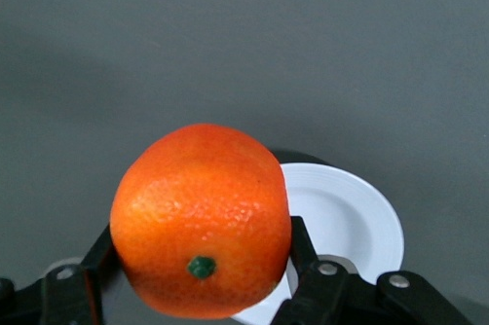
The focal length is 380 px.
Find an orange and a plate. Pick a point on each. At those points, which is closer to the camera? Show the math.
Orange: at (202, 225), depth ≈ 12.0 cm
Plate: at (351, 220), depth ≈ 39.3 cm
Compare the depths: 12.0 < 39.3
Closer to the camera: orange
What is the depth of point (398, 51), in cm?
34.7
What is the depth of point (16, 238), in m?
0.44
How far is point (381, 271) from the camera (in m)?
0.40
